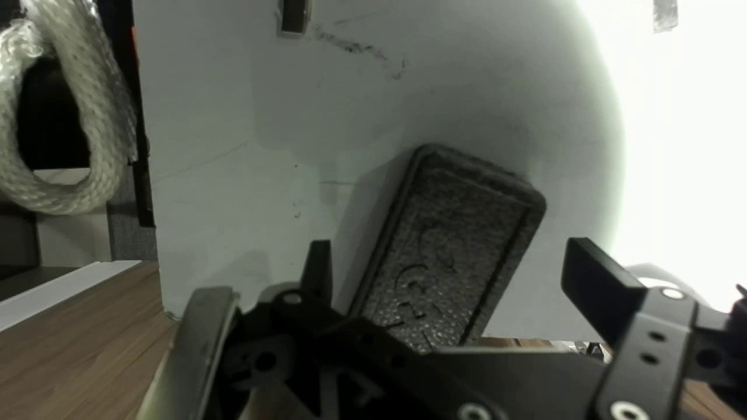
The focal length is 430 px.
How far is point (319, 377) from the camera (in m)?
0.097
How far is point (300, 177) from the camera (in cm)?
19.6
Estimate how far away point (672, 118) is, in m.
0.173
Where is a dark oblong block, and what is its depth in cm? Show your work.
Pixel: (449, 245)
Edges: (384, 222), (508, 284)
Span in pixels = √((508 − 384)² + (284 − 222)²) = 139 px
Physical span ≈ 5.8 cm
Distance = focal length × physical span ÷ span in pixels = 430 × 5.8 ÷ 139 = 17.9 cm
